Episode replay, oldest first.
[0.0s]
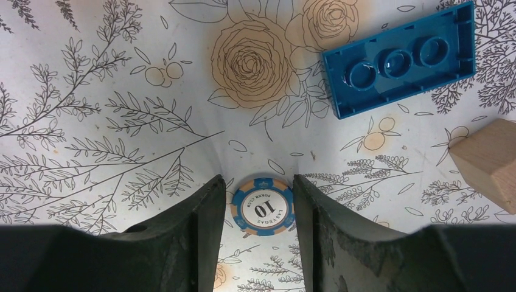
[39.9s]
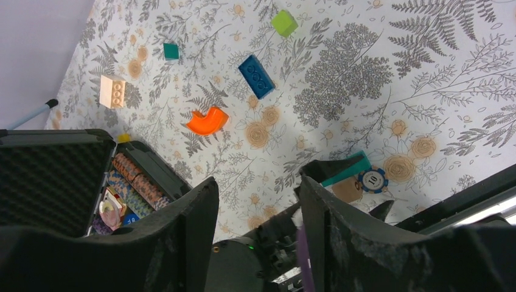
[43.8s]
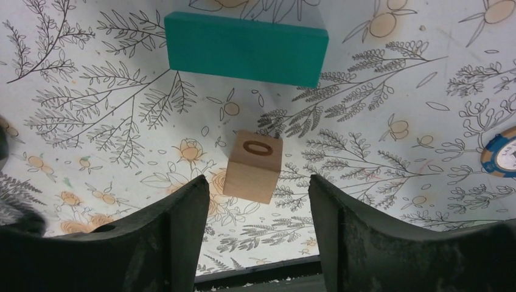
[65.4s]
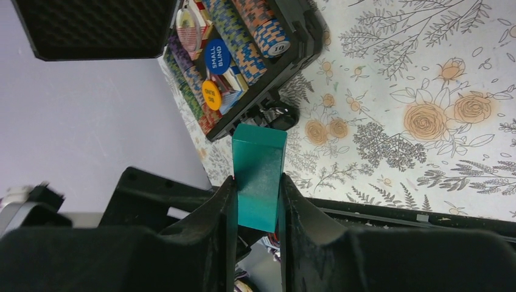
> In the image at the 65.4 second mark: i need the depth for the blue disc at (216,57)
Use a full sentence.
The camera's distance to the blue disc at (216,57) comes out to 37 cm.
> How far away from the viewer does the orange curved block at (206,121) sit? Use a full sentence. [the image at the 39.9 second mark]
The orange curved block at (206,121) appears at a camera distance of 47 cm.
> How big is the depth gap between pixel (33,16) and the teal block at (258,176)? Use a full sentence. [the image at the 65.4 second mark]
Behind the teal block at (258,176), at a greater camera distance, sits pixel (33,16), by 22 cm.
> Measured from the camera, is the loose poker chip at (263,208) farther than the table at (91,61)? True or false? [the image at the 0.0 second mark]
True.
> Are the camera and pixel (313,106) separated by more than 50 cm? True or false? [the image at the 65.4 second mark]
False.
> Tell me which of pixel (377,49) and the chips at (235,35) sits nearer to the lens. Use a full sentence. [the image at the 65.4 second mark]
Between pixel (377,49) and the chips at (235,35), the lens is nearest to pixel (377,49).
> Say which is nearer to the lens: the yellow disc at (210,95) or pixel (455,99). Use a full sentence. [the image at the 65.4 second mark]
The yellow disc at (210,95) and pixel (455,99) differ in depth, and the closer of them is pixel (455,99).
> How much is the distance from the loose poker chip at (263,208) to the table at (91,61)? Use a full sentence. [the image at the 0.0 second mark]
The estimated distance from the table at (91,61) to the loose poker chip at (263,208) is 12 cm.
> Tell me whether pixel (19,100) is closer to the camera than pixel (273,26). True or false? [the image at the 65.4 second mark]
False.
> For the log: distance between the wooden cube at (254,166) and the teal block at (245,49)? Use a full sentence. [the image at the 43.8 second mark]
The distance from the wooden cube at (254,166) to the teal block at (245,49) is 6 cm.
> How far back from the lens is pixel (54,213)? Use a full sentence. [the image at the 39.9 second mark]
In camera coordinates, pixel (54,213) has a depth of 58 cm.
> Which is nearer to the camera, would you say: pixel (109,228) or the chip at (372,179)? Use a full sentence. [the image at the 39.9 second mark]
Between pixel (109,228) and the chip at (372,179), the one closer to the camera is the chip at (372,179).
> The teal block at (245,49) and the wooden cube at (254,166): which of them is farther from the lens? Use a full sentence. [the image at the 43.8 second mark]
Depth comparison of the teal block at (245,49) and the wooden cube at (254,166): the farther is the wooden cube.
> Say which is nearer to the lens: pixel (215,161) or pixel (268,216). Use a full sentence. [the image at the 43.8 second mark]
Of pixel (215,161) and pixel (268,216), the shallower in depth is pixel (215,161).
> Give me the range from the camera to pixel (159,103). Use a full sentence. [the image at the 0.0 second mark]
Relative to the camera, pixel (159,103) sits at a depth of 13 cm.
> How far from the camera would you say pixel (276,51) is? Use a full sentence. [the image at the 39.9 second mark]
Pixel (276,51) has a depth from the camera of 40 cm.
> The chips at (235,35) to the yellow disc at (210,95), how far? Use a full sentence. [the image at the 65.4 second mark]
The real-world distance between the chips at (235,35) and the yellow disc at (210,95) is approximately 12 cm.
